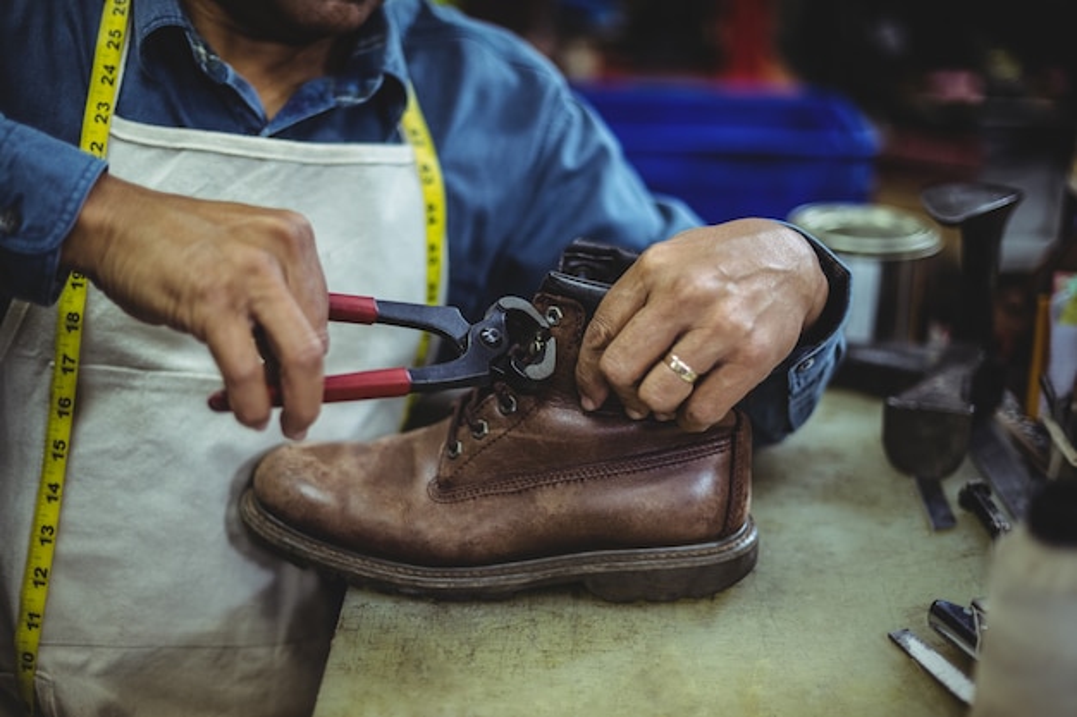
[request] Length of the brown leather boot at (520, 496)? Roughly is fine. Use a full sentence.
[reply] End to end, the brown leather boot at (520, 496) spans about 12 inches.
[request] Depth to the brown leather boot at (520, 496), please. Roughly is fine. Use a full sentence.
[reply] The brown leather boot at (520, 496) appears at a camera distance of 40 inches.
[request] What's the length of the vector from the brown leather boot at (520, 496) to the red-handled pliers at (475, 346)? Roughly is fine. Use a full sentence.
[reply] The estimated distance from the red-handled pliers at (475, 346) to the brown leather boot at (520, 496) is 4 inches.
